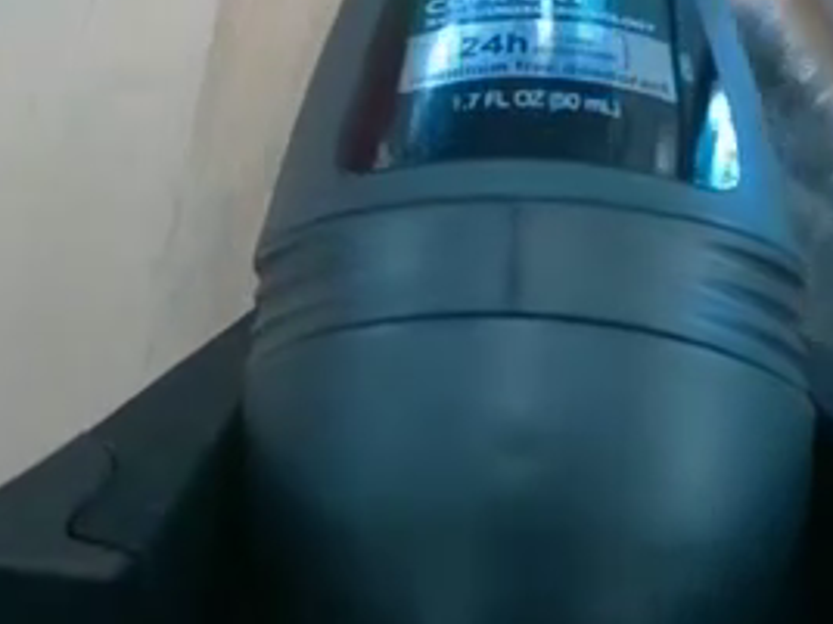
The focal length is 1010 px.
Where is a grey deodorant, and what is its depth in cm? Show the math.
Pixel: (529, 187)
Opposite edges: (256, 266), (797, 266)
Apparent span = 797 - 256 = 541 px
Real span: about 4.2 cm
Distance from the camera = focal length * real span / apparent span = 1010 * 4.2 / 541 = 7.8 cm
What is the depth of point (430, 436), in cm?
6.3
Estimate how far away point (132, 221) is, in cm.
13.3
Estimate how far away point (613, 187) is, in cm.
7.3
